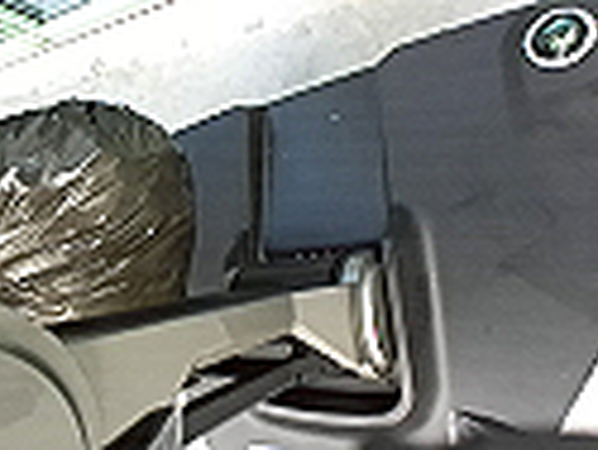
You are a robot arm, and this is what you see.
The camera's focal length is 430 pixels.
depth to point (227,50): 989 mm.
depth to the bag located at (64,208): 286 mm.
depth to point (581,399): 423 mm.
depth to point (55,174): 288 mm.
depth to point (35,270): 281 mm.
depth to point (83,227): 292 mm.
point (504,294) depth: 458 mm.
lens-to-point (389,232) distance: 503 mm.
